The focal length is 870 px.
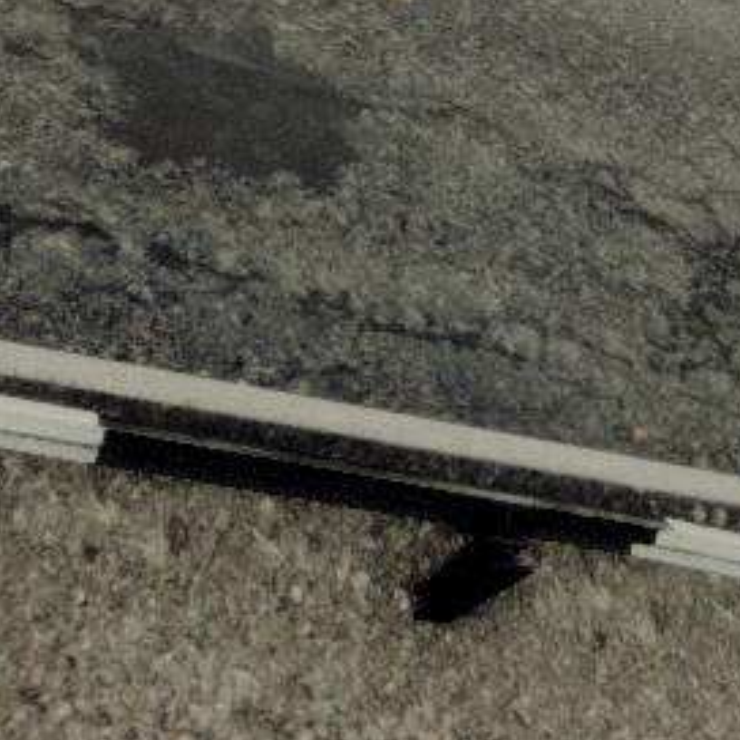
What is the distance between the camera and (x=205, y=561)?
3956 mm

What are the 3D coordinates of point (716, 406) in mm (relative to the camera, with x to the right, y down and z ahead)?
(2029, 190, 5385)

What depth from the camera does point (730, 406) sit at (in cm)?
542

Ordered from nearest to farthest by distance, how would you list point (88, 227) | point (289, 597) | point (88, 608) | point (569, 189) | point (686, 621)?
1. point (88, 608)
2. point (289, 597)
3. point (88, 227)
4. point (686, 621)
5. point (569, 189)

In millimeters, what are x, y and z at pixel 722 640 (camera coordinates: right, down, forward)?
(1777, 1357, 4766)

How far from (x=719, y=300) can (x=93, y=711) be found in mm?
4480

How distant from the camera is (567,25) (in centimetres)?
692

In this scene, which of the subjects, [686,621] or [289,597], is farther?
[686,621]

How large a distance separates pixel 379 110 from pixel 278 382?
2197 millimetres

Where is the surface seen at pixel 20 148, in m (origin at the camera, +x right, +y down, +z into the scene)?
(-1.88, -1.20, 4.44)

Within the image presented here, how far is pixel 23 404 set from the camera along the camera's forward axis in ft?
10.2

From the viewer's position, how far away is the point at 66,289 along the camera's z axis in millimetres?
4173

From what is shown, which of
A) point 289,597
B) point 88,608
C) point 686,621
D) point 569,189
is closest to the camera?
point 88,608

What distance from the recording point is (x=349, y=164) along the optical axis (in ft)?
17.2

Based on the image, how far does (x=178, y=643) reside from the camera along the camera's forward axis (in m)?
3.75

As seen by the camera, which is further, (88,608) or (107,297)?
(107,297)

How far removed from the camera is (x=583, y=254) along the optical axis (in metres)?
5.61

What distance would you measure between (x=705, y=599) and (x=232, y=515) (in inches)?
101

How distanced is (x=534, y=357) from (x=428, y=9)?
117 inches

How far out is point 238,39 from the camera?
5.45 metres

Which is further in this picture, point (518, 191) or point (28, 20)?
point (518, 191)

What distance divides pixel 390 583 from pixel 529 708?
823 mm

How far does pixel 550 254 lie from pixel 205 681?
325 cm
